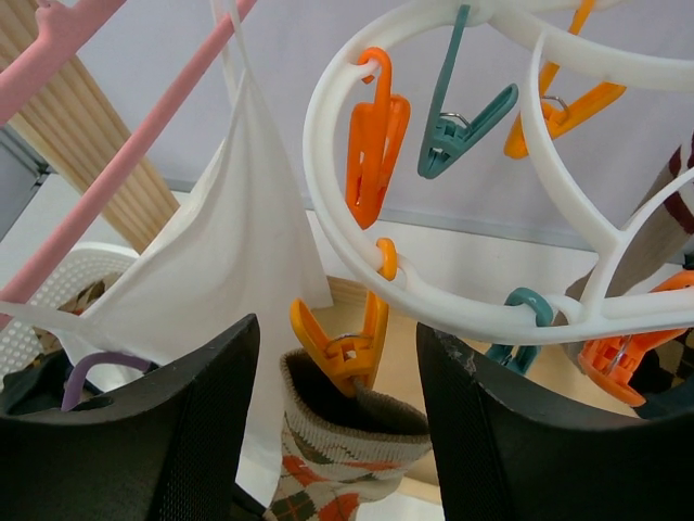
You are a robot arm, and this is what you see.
camera-to-point 343,331 distance: 60.2 centimeters
distance from camera to point 78,278: 64.4 centimeters
point 206,138 z distance from camera: 66.8 centimeters
point 444,335 camera range: 12.2 centimeters
distance point 129,348 to point 444,335: 18.5 centimeters
